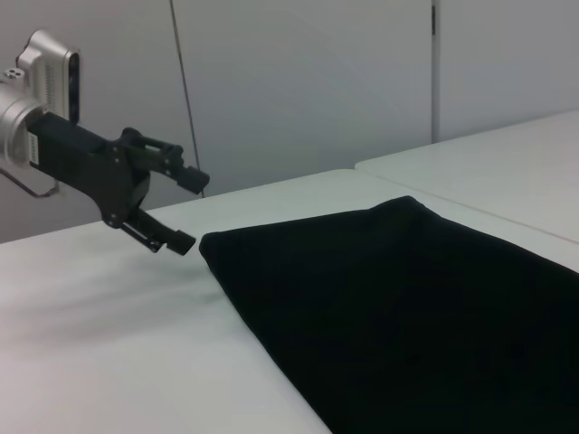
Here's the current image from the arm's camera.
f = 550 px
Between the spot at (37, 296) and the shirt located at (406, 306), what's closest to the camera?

shirt located at (406, 306)

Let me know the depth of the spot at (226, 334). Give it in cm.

41.2

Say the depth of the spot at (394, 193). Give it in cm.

68.6

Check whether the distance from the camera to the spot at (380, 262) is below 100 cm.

yes

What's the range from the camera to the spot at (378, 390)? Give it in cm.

33.1

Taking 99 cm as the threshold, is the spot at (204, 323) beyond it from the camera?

no

